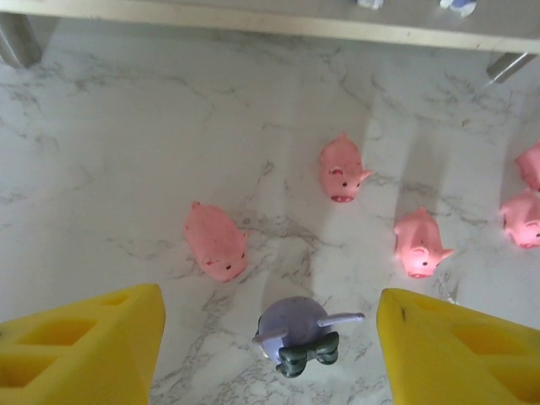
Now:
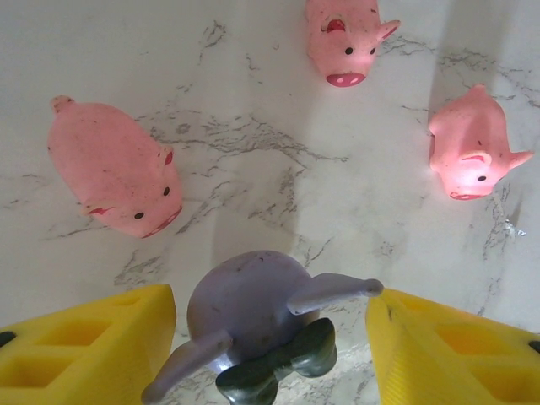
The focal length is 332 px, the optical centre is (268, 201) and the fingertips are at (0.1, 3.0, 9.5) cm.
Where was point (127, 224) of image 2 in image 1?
[220, 272]
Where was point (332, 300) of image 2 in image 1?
[340, 320]
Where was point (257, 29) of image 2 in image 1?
[291, 166]
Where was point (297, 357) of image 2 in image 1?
[319, 346]
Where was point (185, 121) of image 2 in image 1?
[248, 217]
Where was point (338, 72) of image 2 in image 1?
[338, 195]
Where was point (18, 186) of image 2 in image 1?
[155, 247]
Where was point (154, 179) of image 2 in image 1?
[239, 248]
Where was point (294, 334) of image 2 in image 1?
[318, 337]
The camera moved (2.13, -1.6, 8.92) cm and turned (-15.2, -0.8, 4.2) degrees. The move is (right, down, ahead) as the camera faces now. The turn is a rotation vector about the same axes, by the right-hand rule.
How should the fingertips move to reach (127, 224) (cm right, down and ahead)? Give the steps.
Match in image 1: (220, 272)
Lens distortion: small
Without the rotation = (220, 272) rotated by (15.2, 0.8, -4.2) degrees = (228, 186)
Disparity in x = 228 - 127 = 101 px
Pixels from centre = 228 - 268 = -40 px
Depth = (focal length * move right - pixels from centre * move ahead) / disparity = (332 * 2.13 - (-40) * 8.92) / 101 = (707.16 - (-356.8)) / 101 = 1063.96 / 101 = 10.5 cm
Right of the camera = (x - centre x) * depth / focal length = (127 - 268) * 10.5 / 332 = -4.5 cm
Down from the camera = (y - centre y) * depth / focal length = (224 - 201) * 10.5 / 332 = 0.7 cm
From the fingertips = (right, down, depth) - fingertips = (-4.5, 0.7, 10.5) - (0.1, 3.0, 9.5) = (-4.6, -2.3, 1.0) cm
Between the fingers? no
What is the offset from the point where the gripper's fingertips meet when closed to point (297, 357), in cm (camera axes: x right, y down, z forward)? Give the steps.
Match in image 1: (319, 346)
Lens distortion: small
Without the rotation = (319, 346) rotated by (15.2, 0.8, -4.2) degrees = (327, 246)
Disparity in y = 246 - 357 = -111 px
Pixels from centre = 246 - 201 = 45 px
Depth = (focal length * move down - pixels from centre * move ahead) / disparity = (332 * (-1.6) - 45 * 8.92) / (-111) = (-531.2 - 401.4) / (-111) = -932.6 / (-111) = 8.4 cm
Right of the camera = (x - centre x) * depth / focal length = (297 - 268) * 8.4 / 332 = 0.7 cm
Down from the camera = (y - centre y) * depth / focal length = (357 - 201) * 8.4 / 332 = 3.9 cm
From the fingertips = (right, down, depth) - fingertips = (0.7, 3.9, 8.4) - (0.1, 3.0, 9.5) = (0.6, 0.9, -1.1) cm
Between the fingers? yes
